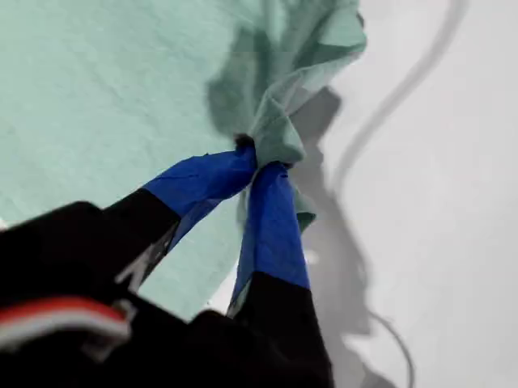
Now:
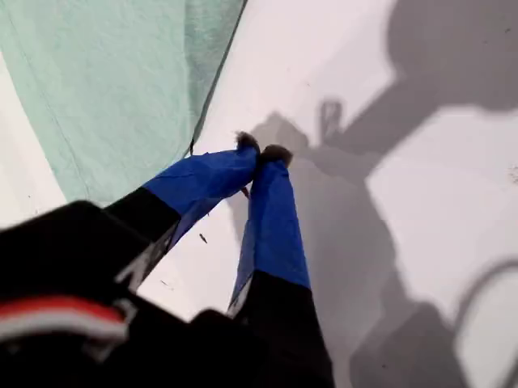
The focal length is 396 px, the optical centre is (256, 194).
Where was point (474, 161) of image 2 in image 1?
[389, 277]
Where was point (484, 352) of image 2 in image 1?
[415, 364]
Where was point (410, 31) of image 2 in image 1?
[344, 219]
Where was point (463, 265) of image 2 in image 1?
[395, 325]
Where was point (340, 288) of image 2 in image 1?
[334, 345]
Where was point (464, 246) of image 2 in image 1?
[394, 316]
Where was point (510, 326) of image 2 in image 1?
[423, 350]
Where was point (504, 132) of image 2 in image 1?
[399, 264]
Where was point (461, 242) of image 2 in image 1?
[392, 314]
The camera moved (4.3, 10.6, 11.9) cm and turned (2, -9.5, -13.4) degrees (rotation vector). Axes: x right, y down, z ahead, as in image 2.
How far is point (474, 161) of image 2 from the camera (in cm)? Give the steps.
Match in image 1: (389, 277)
Lens distortion: small
With the camera's turn undone = (389, 277) rotated by (-2, 9.5, 13.4) degrees = (441, 337)
Shift in y = 337 − 161 = 176 px
Pixels from centre = 337 − 194 = 143 px
Depth = (focal length × move down − pixels from centre × move ahead) / shift = (396 × 10.6 − 143 × 11.9) / 176 = (4197.6 − 1701.7) / 176 = 2495.9 / 176 = 14.2 cm
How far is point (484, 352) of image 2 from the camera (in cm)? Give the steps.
Match in image 1: (415, 364)
Lens distortion: small
With the camera's turn undone = (415, 364) rotated by (-2, 9.5, 13.4) degrees = (449, 438)
Shift in y = 438 − 352 = 86 px
Pixels from centre = 438 − 194 = 244 px
Depth = (focal length × move down − pixels from centre × move ahead) / shift = (396 × 10.6 − 244 × 11.9) / 86 = (4197.6 − 2903.6) / 86 = 1294 / 86 = 15.0 cm
